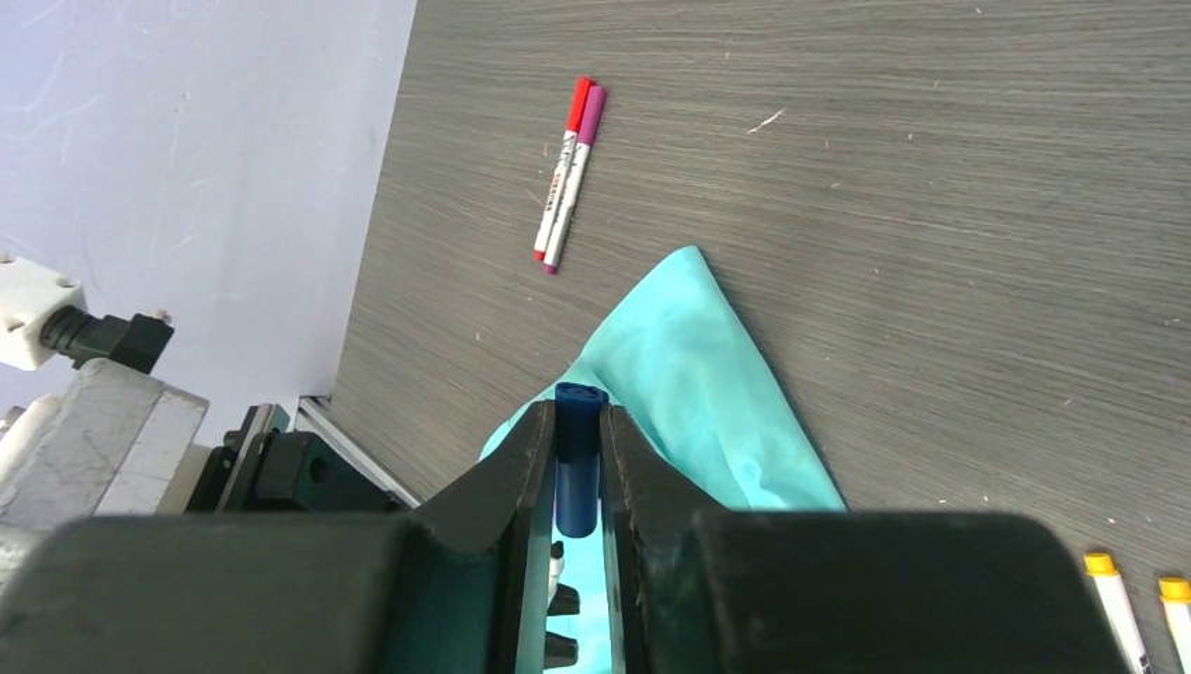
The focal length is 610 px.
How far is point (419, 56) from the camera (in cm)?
61.0
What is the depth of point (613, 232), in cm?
43.6
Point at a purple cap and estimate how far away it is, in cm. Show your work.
Position in the image: (597, 91)
Edge pixels: (584, 144), (599, 86)
Apparent size = √((599 − 584)² + (144 − 86)²) = 60 px
Physical size ≈ 4.2 cm
Depth = focal length × physical size / apparent size = 610 × 4.2 / 60 = 42.7 cm
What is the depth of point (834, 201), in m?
0.334
